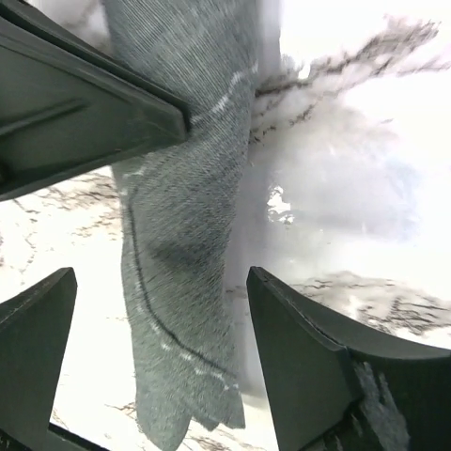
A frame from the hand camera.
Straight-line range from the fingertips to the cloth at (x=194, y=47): 8.7 cm.
